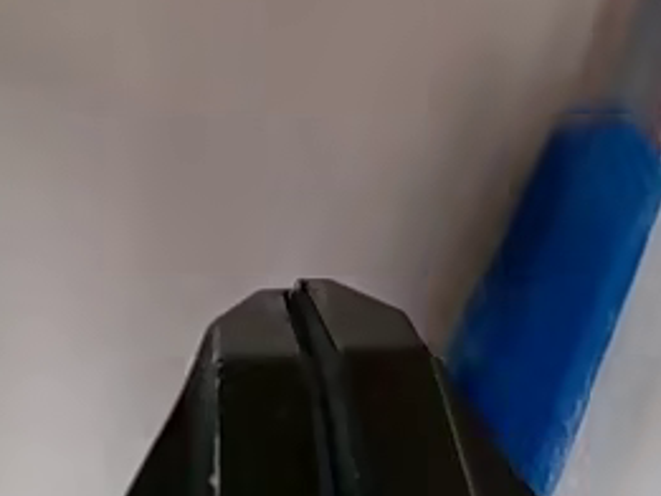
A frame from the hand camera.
For this image, is the blue cutter at (x=566, y=294) less than 21 centimeters away from the camera?

yes

What's the 3D distance the spot at (x=431, y=304) to the blue cutter at (x=566, y=294) (centimetres)? Number only.

1.6

What distance separates the spot at (x=424, y=165) from the camera (centimetres)? Number only.

12.1

Is the spot at (x=363, y=127) nearer than 30 centimeters to the camera or not?

yes

In the actual world, the spot at (x=343, y=383) is how far from the spot at (x=657, y=115) (centimetres)? Number only.

6.8

Which is nearest the camera out of the spot at (x=343, y=383) and the spot at (x=257, y=99)?

spot at (x=343, y=383)

What's the depth of the spot at (x=657, y=115) in this frame (centimetres)? Number only.

12.2

distance camera the spot at (x=431, y=304)
In centimetres, please. Number only.

12.0

